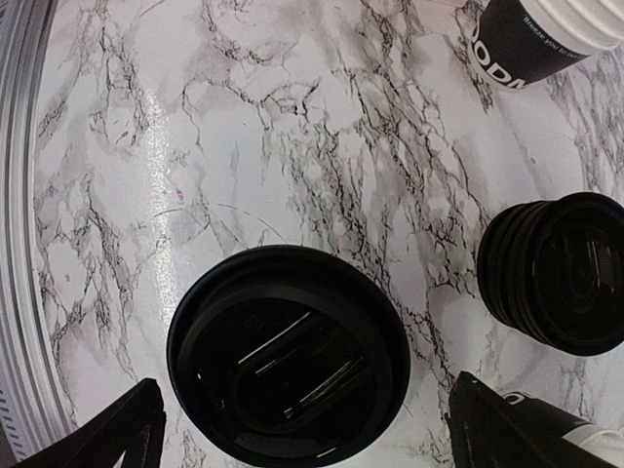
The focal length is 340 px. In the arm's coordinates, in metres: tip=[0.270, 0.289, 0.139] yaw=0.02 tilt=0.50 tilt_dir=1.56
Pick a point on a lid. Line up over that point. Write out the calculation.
Lid: pixel (310, 429)
Going straight down, the gripper lands at: (307, 394)
Error right in the picture ≈ 0.001 m
Error up in the picture ≈ -0.013 m
Picture right, in the arm's axes = (cos(yaw), sin(yaw)) = (cos(0.02), sin(0.02)) = (1.000, 0.020)
Picture up, in the arm's axes = (-sin(yaw), cos(yaw)) = (-0.020, 1.000)
Move = error right * picture right + error up * picture up = 0.001 * (1.000, 0.020) + (-0.013) * (-0.020, 1.000) = (0.001, -0.013) m
Target = tip + move = (0.270, 0.289) + (0.001, -0.013) = (0.271, 0.276) m
Distance to move = sqrt(0.001^2 + (-0.013)^2) = 0.013 m
Lined up before the move (within 0.02 m)? 0.013 < 0.02, so yes
